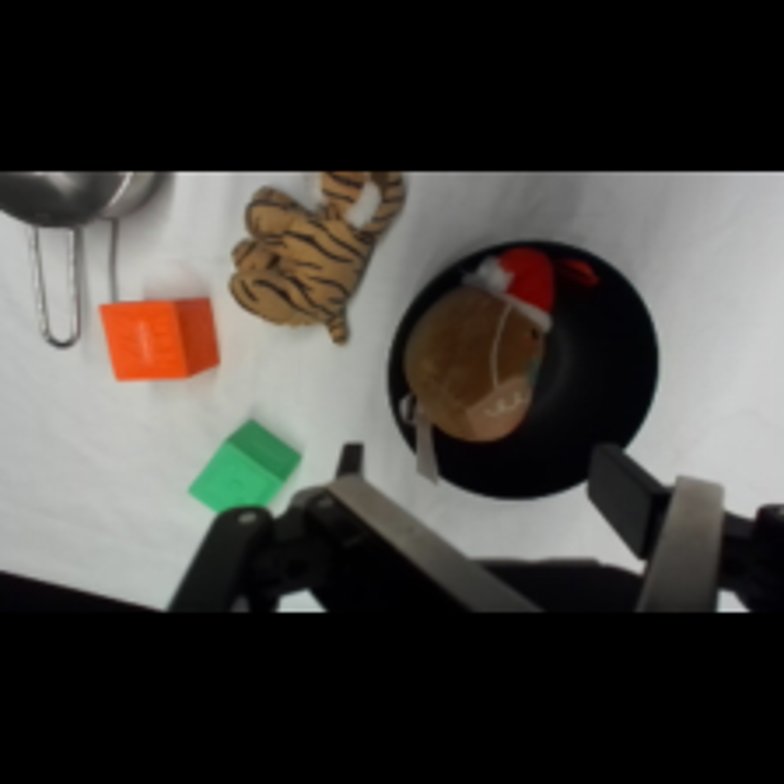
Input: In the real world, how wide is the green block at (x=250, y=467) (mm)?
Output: about 71mm
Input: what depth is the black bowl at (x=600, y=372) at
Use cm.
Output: about 32cm
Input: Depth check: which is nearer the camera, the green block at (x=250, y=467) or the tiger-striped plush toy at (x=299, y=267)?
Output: the tiger-striped plush toy
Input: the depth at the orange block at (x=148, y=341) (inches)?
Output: about 12in
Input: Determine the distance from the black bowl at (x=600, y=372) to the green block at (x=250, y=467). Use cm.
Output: about 27cm
